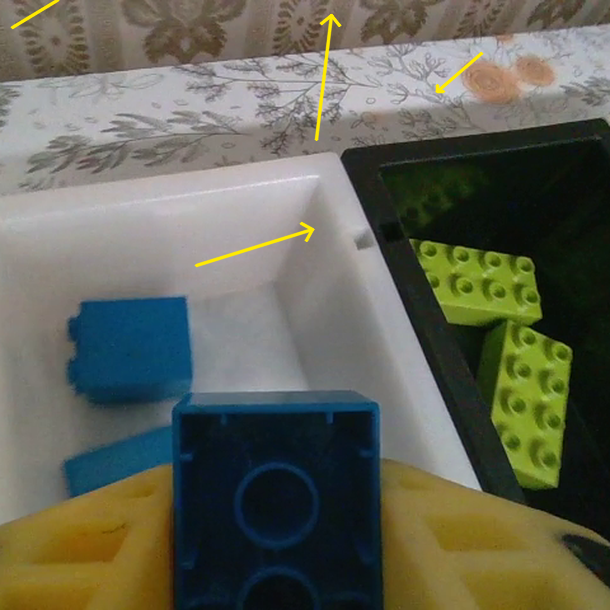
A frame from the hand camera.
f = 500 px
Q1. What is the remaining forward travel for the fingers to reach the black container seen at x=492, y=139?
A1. 12.4 centimetres

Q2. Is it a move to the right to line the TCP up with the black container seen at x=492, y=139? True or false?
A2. true

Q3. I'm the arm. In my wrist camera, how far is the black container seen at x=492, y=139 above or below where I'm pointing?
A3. up 4.8 centimetres

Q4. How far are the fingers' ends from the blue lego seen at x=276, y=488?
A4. 1.5 centimetres

